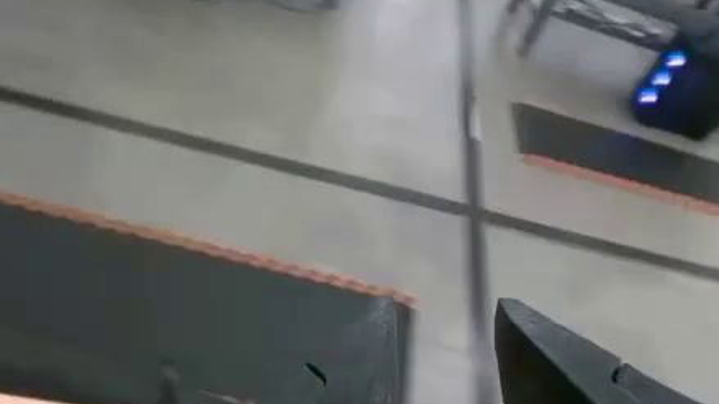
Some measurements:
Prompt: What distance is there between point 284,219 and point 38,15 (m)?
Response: 1.30 m

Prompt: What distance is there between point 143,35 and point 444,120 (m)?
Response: 1.31 m

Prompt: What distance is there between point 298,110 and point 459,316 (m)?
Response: 1.06 m

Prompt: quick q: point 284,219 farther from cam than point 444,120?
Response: no

